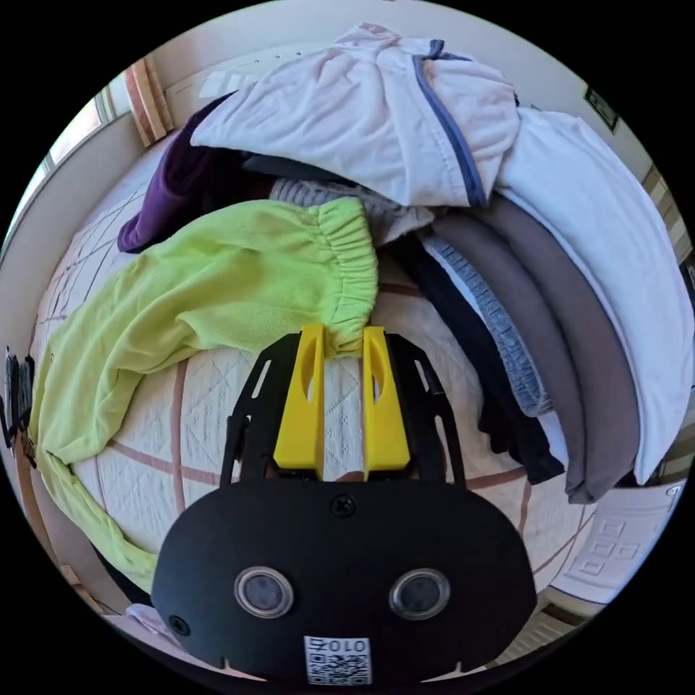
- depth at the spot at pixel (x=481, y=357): 0.179 meters
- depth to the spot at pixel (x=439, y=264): 0.182 meters
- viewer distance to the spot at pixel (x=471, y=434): 0.182 meters
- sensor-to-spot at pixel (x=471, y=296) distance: 0.160 meters
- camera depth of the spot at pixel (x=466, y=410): 0.188 meters
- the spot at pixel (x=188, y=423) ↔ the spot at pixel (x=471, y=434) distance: 0.295 meters
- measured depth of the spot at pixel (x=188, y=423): 0.160 meters
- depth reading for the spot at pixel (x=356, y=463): 0.167 meters
